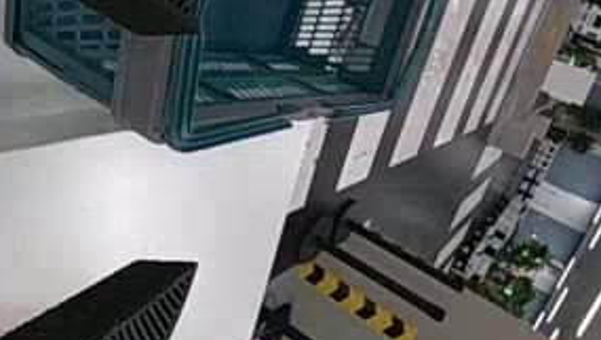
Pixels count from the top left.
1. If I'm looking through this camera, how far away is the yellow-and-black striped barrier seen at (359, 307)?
The distance from the camera to the yellow-and-black striped barrier seen at (359, 307) is 2.66m.
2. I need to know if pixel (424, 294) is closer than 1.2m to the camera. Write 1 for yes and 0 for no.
0
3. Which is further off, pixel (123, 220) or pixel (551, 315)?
From the camera's viewpoint, the farther of pixel (123, 220) and pixel (551, 315) is pixel (551, 315).
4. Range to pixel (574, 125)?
The camera sees pixel (574, 125) at a depth of 12.28m.
